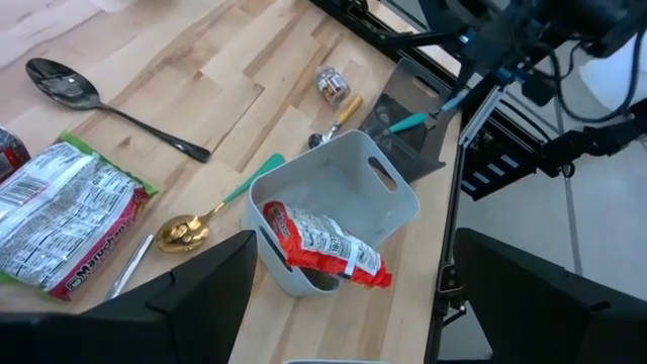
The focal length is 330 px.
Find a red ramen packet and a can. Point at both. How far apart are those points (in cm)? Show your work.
Red ramen packet: pixel (319, 247), depth ≈ 30.1 cm
Can: pixel (14, 155), depth ≈ 29.3 cm
Offset in the image plane ≈ 28.9 cm
Depth offset = 30.1 - 29.3 = 0.8 cm
Distance = √(offset in the image plane² + depth offset²) = √(28.9² + 0.8²) = 28.9 cm
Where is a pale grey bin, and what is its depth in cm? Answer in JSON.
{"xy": [327, 182], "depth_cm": 46.7}
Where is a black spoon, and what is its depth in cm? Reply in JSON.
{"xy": [57, 80], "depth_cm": 34.5}
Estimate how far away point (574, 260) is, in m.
2.108
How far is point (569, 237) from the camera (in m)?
2.207
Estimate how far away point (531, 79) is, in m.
0.421
